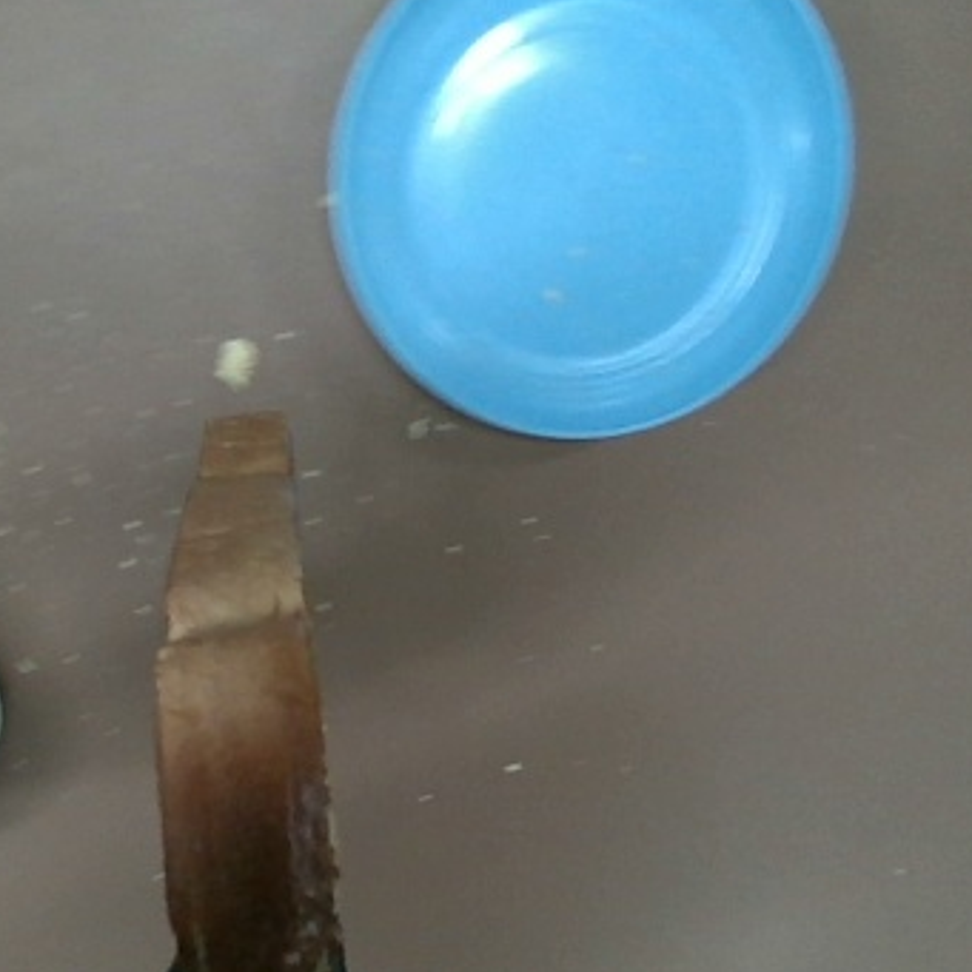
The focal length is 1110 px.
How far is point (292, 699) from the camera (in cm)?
12.7
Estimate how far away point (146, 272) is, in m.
0.447
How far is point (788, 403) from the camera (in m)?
0.474
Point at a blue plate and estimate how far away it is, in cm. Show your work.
Pixel: (591, 181)
Endpoints: (332, 168), (850, 168)
Size in pixels = 850 - 332 = 518 px
Physical size: about 20.2 cm
Distance = focal length * physical size / size in pixels = 1110 * 20.2 / 518 = 43.3 cm
